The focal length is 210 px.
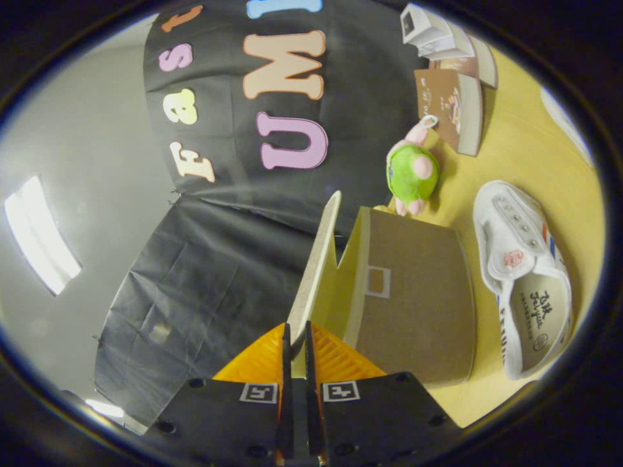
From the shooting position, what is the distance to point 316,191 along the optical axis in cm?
102.1

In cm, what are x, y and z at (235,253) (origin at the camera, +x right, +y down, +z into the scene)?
(-40.5, 12.3, 108.0)

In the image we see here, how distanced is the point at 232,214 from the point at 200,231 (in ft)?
0.787

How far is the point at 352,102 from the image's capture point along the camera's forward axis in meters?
0.637

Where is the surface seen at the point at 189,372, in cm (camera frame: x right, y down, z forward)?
(-54.6, 72.6, 64.6)

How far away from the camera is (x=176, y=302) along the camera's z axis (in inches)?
34.72

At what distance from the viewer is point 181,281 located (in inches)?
38.00

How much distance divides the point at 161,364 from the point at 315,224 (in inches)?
46.95

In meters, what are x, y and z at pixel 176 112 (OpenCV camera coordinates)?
(-0.786, -0.846, 0.875)

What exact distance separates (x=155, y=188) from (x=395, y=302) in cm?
192.9

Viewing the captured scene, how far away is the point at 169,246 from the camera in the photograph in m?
1.127

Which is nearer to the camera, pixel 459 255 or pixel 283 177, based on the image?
pixel 459 255

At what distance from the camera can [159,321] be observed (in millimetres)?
804

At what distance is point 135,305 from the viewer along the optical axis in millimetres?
849

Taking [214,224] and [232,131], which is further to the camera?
[214,224]

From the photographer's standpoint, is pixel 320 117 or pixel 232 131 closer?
pixel 320 117

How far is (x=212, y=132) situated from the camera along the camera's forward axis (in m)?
0.939

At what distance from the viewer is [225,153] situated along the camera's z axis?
40.49 inches

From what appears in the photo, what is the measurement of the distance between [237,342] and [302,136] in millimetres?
1054

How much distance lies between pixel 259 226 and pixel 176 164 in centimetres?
84.6

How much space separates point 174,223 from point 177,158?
528 millimetres

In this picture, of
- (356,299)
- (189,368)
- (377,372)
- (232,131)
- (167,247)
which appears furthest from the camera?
(167,247)

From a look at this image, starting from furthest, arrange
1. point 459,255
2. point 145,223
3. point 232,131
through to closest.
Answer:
point 145,223 → point 232,131 → point 459,255
